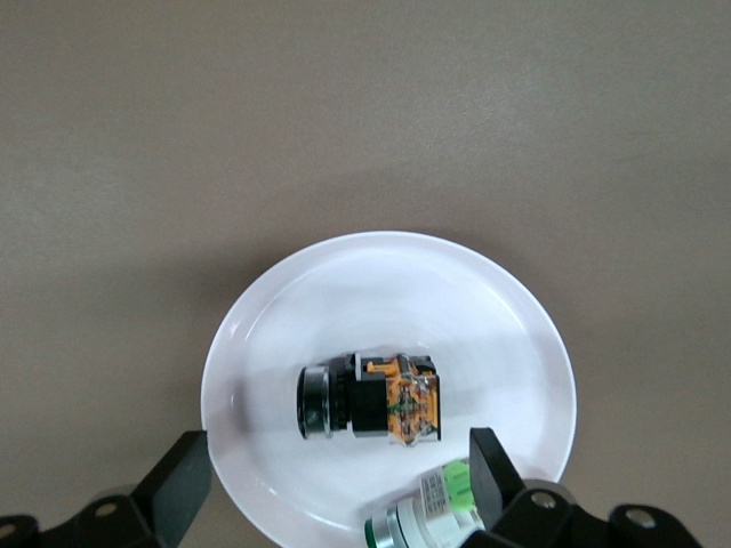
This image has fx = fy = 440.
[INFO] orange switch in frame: yes
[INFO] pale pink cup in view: no
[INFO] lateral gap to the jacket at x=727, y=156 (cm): no jacket in view
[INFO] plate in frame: yes
